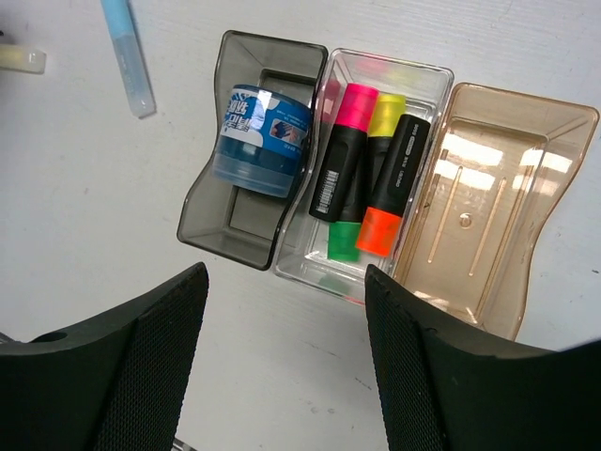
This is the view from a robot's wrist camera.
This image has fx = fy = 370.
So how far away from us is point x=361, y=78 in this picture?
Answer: About 0.280 metres
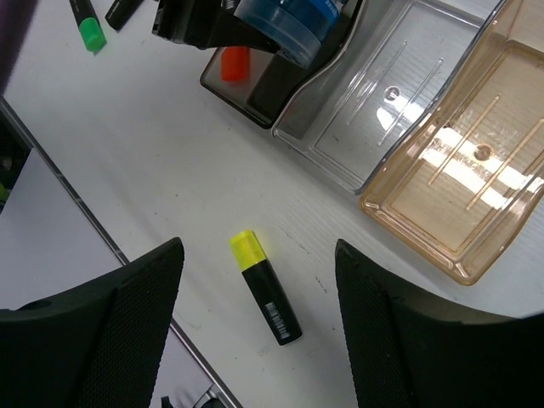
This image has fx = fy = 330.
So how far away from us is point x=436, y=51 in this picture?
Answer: About 0.254 metres
